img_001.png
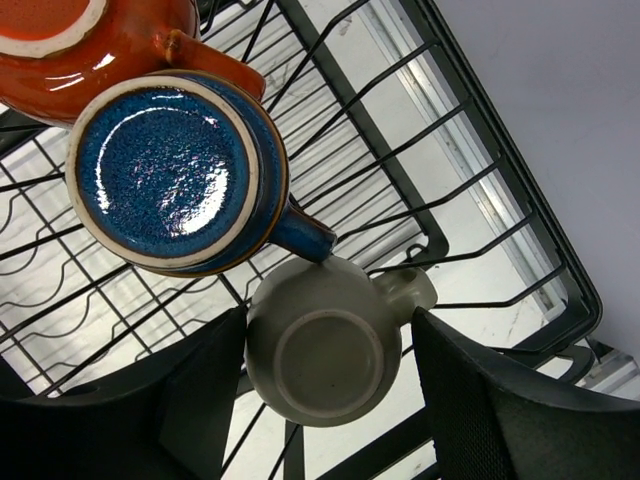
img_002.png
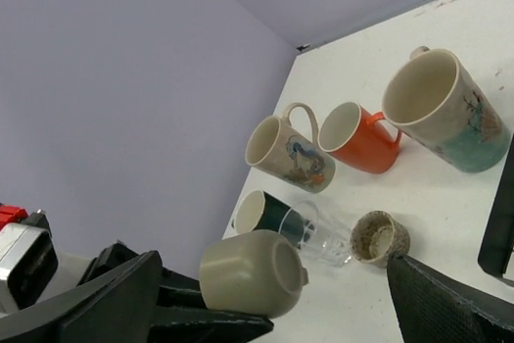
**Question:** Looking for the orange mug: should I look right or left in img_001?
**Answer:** left

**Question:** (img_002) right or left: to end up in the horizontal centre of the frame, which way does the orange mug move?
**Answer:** left

